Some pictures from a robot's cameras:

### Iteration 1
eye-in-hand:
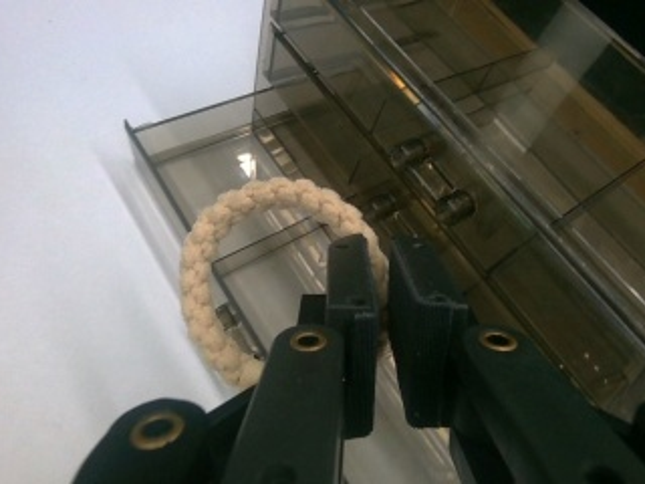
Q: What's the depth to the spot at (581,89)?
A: Roughly 21.4 cm
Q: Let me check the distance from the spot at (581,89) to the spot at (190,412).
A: Roughly 23.5 cm
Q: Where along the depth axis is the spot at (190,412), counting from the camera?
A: Roughly 5.9 cm
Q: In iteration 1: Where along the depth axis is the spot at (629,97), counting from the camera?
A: Roughly 20.1 cm

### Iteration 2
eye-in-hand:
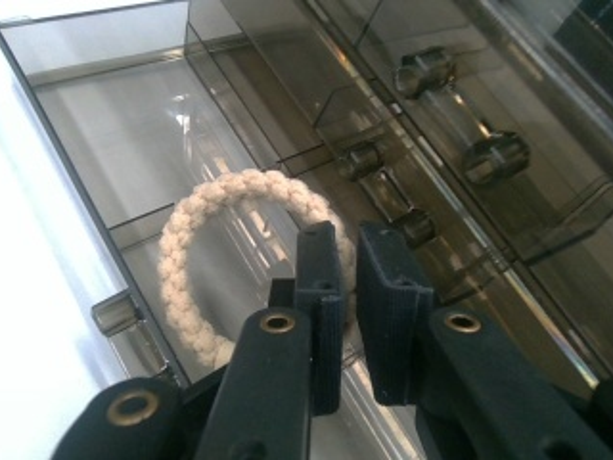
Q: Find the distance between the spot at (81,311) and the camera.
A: Roughly 12.7 cm
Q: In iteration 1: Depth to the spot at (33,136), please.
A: Roughly 22.3 cm
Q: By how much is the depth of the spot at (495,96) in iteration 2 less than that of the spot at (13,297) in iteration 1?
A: 9.5 cm

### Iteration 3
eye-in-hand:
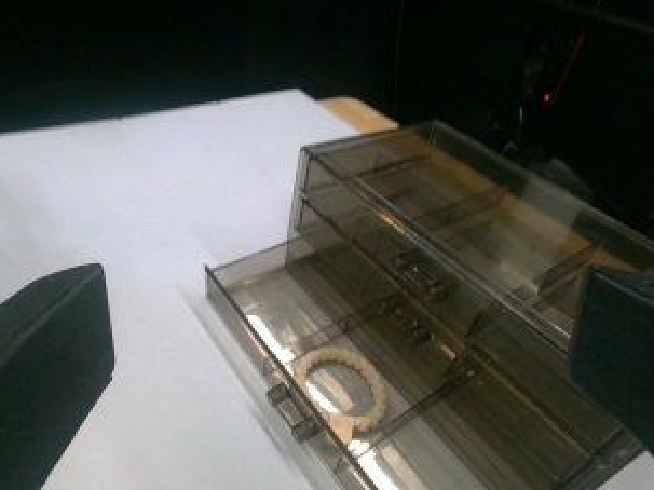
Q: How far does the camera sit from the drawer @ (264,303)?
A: Roughly 33.2 cm
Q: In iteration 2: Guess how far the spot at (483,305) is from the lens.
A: Roughly 11.2 cm
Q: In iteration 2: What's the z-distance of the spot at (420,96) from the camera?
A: Roughly 9.6 cm
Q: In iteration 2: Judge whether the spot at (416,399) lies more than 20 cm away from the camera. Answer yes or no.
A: No
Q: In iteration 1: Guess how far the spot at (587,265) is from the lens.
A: Roughly 12.2 cm
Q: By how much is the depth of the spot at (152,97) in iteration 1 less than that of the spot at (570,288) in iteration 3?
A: 4.9 cm
